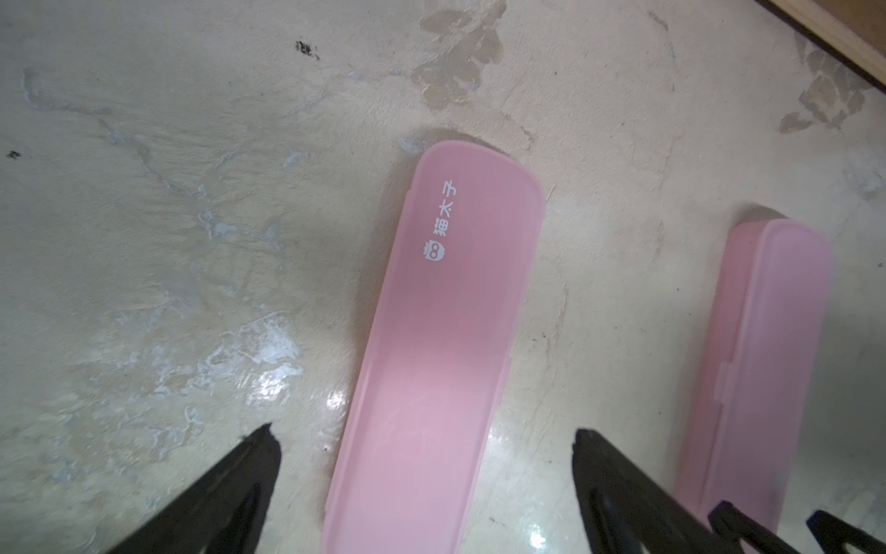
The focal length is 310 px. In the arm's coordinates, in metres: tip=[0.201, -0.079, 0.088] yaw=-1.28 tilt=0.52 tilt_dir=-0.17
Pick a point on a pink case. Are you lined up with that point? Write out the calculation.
Pink case: pixel (457, 278)
Going straight down, the gripper lands at: (402, 377)
Offset right in the image ≈ 0.028 m
Offset up in the image ≈ 0.046 m
Image right, in the arm's axes = (cos(yaw), sin(yaw)) = (cos(-1.28), sin(-1.28)) = (0.287, -0.958)
Image up, in the arm's axes = (-sin(yaw), cos(yaw)) = (0.958, 0.287)
Move = offset right × image right + offset up × image up = 0.028 × (0.287, -0.958) + 0.046 × (0.958, 0.287) = (0.052, -0.014) m
New position = tip + move = (0.201, -0.079) + (0.052, -0.014) = (0.253, -0.093) m
Length of the move = √(0.052² + (-0.014)²) = 0.054 m
Lined up (within 0.02 m)? 0.054 ≥ 0.02, so no
